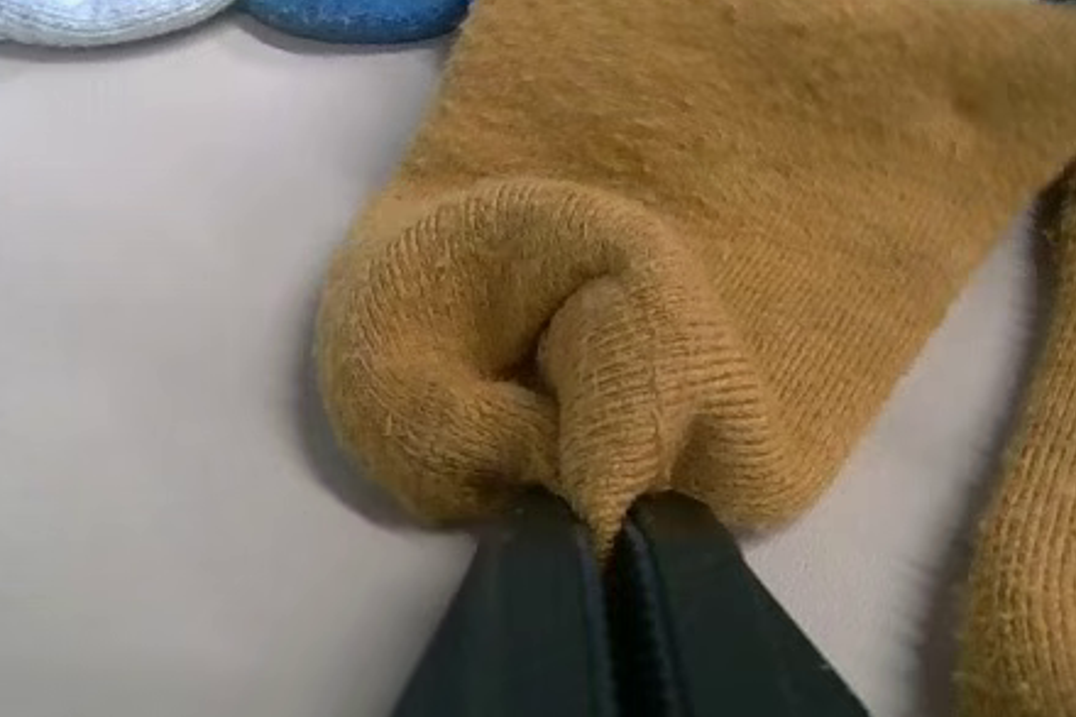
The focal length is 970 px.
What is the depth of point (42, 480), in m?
0.11
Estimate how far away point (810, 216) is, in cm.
12.1
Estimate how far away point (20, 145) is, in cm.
16.2
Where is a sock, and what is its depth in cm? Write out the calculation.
Pixel: (698, 192)
Endpoints: (439, 92), (920, 346)
Apparent span = √((920 - 439)² + (346 - 92)²) = 544 px
True span ≈ 7.0 cm
Distance = focal length × true span / apparent span = 970 × 7.0 / 544 = 12.5 cm
